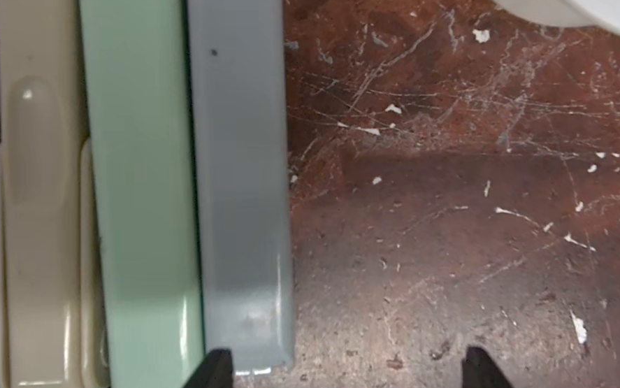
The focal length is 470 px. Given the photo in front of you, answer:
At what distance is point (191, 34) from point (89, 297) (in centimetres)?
7.7

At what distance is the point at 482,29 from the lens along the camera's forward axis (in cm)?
16.5

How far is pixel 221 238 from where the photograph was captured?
0.145 m

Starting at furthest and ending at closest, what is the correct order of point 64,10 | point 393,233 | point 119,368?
1. point 393,233
2. point 119,368
3. point 64,10

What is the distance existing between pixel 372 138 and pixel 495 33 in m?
0.060

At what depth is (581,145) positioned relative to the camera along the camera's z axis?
0.174 meters

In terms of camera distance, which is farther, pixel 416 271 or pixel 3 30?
pixel 416 271

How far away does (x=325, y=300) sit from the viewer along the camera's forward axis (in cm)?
18.3

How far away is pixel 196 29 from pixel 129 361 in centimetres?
9.2

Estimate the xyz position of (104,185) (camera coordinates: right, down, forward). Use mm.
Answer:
(-57, -3, 139)

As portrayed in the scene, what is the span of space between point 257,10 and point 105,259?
3.13 inches

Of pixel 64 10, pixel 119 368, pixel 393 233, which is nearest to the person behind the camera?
pixel 64 10

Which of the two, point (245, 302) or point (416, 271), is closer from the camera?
point (245, 302)

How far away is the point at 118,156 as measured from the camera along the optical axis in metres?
0.137

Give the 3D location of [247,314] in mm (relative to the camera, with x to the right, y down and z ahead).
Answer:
(-18, 33, 150)

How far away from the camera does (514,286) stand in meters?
0.184

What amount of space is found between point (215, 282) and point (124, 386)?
38mm

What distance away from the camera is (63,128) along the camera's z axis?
136 millimetres

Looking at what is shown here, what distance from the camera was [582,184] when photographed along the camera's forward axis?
17.7 cm

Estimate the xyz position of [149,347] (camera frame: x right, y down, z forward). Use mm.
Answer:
(-46, 40, 150)

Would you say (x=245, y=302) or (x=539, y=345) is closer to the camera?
(x=245, y=302)

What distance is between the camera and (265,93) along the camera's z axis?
135 mm

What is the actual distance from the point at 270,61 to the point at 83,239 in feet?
0.237
